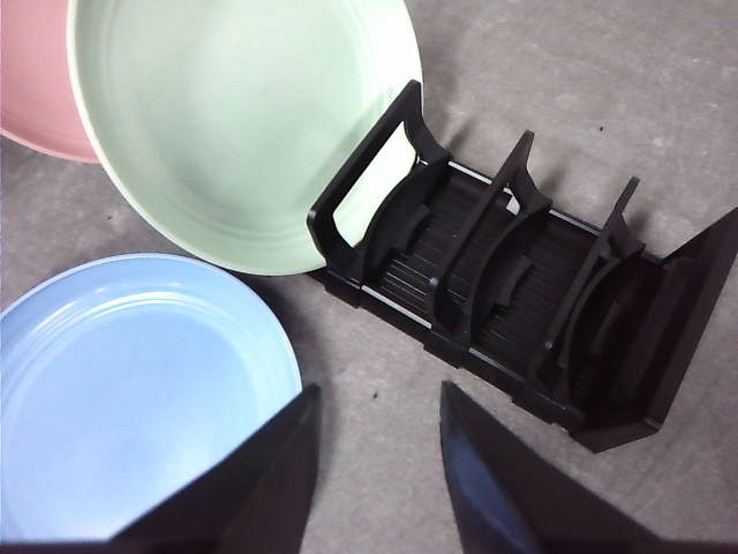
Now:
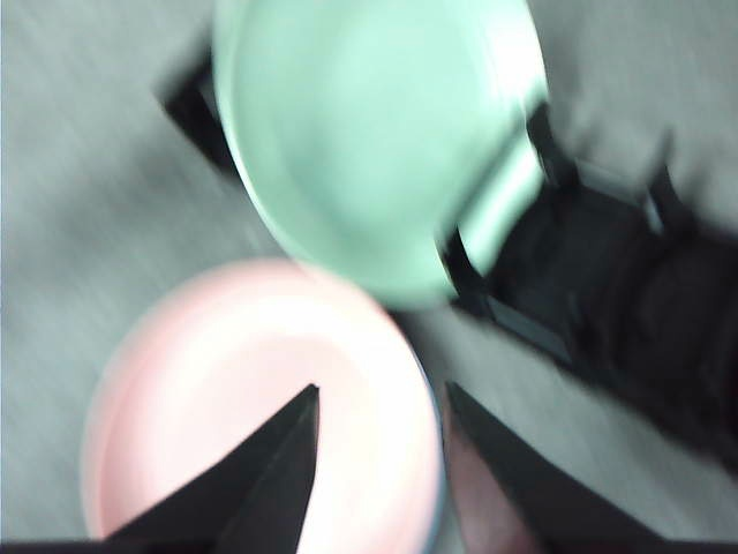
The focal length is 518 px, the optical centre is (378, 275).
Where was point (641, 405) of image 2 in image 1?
[499, 380]
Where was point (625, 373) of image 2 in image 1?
[485, 350]
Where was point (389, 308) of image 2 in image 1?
[262, 293]
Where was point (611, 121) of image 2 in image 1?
[481, 118]
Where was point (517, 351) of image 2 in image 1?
[388, 333]
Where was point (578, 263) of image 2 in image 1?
[447, 249]
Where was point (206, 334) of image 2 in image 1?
[56, 321]
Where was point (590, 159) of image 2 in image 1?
[461, 149]
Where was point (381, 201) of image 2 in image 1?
[251, 179]
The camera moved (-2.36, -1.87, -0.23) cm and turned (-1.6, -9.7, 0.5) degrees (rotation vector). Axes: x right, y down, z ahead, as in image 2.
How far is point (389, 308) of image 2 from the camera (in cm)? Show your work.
Match in image 1: (262, 293)
Lens distortion: small
With the camera's turn undone = (262, 293) rotated by (1.6, 9.7, -0.5) degrees = (352, 279)
Parallax in x = 352 - 389 = -37 px
Pixels from centre = 352 - 378 = -26 px
Depth = (focal length * move right - pixels from centre * move ahead) / parallax = (518 * (-2.36) - (-26) * (-0.23)) / (-37) = (-1222.48 - 5.98) / (-37) = -1228.46 / (-37) = 33.2 cm
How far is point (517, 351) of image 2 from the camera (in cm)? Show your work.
Match in image 1: (388, 333)
Lens distortion: small
With the camera's turn undone = (388, 333) rotated by (1.6, 9.7, -0.5) degrees = (477, 319)
Parallax in x = 477 - 517 = -40 px
Pixels from centre = 477 - 378 = 99 px
Depth = (focal length * move right - pixels from centre * move ahead) / parallax = (518 * (-2.36) - 99 * (-0.23)) / (-40) = (-1222.48 - (-22.77)) / (-40) = -1199.71 / (-40) = 30.0 cm
